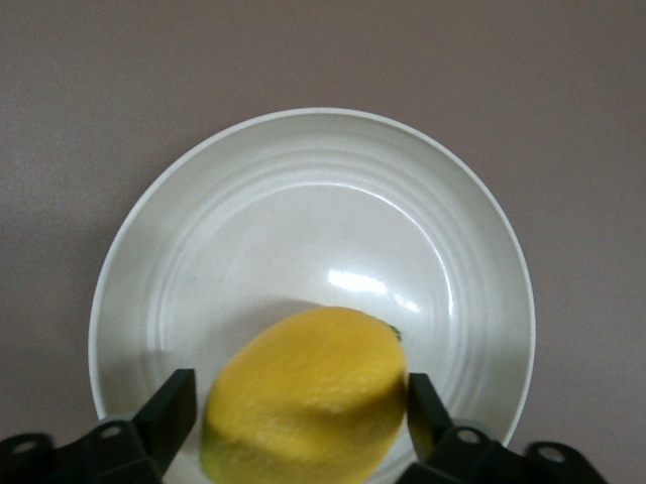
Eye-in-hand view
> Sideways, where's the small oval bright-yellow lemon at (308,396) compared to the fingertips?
right: 0.005 m
